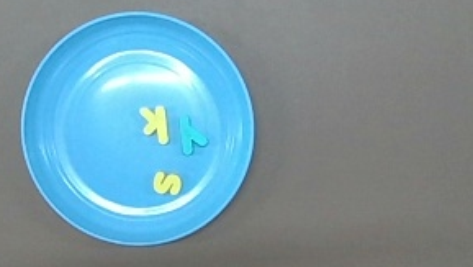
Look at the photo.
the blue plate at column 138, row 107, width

approx. 19.7cm

